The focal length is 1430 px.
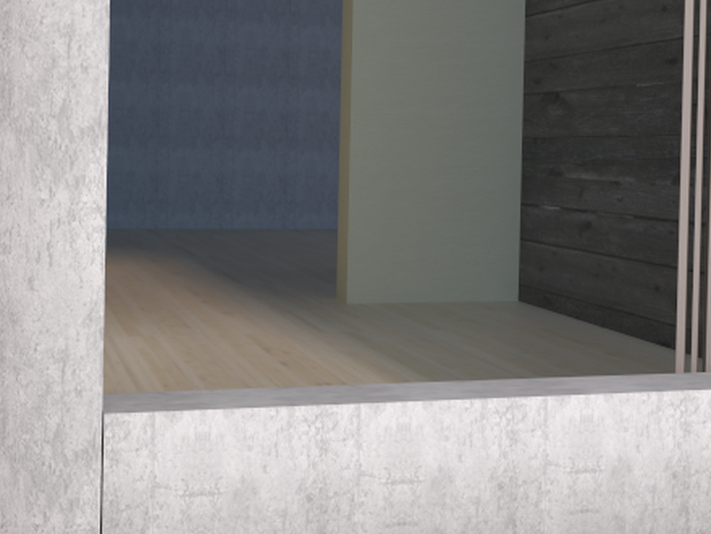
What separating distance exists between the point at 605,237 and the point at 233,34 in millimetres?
6337

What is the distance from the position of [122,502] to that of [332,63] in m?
9.39

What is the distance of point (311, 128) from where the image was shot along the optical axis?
1151 centimetres

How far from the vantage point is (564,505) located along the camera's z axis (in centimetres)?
252

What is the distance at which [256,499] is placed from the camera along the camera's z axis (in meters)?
2.39

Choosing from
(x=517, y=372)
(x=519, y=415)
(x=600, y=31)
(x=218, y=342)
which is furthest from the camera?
(x=600, y=31)

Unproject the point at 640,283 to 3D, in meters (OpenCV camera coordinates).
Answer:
(1.04, 0.06, 5.19)

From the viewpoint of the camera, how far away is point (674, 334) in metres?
4.93

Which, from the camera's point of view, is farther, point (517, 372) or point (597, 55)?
point (597, 55)

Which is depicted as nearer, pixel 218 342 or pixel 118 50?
pixel 218 342

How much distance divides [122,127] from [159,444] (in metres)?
9.05

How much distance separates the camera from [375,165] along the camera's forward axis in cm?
624

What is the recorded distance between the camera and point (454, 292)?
20.9ft

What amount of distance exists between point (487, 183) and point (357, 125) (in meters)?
0.65

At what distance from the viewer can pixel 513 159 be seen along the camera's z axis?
6.39 m

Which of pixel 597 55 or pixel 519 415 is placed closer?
pixel 519 415

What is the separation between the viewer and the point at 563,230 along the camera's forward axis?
233 inches

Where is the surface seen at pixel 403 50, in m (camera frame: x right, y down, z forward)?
(0.21, -0.94, 6.23)

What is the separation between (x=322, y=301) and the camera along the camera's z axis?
6325 millimetres

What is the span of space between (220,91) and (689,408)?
9061 mm

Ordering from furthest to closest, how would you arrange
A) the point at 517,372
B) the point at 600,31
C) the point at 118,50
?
the point at 118,50 > the point at 600,31 > the point at 517,372

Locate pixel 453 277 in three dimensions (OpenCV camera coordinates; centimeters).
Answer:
(43, 5, 637)

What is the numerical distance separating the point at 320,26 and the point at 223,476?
937 centimetres
